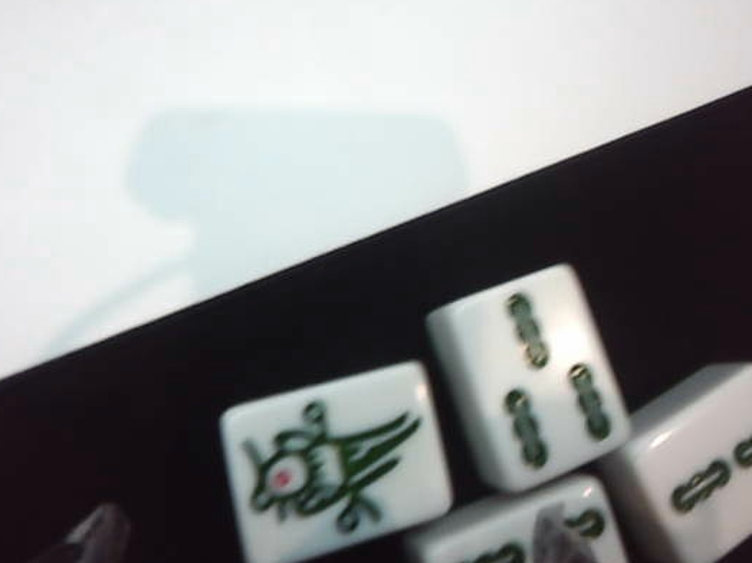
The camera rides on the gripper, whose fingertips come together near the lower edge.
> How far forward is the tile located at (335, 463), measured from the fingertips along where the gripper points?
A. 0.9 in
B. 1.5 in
B
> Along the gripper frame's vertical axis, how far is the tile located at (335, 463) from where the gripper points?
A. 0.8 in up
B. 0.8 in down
B
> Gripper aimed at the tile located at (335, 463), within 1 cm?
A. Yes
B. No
B
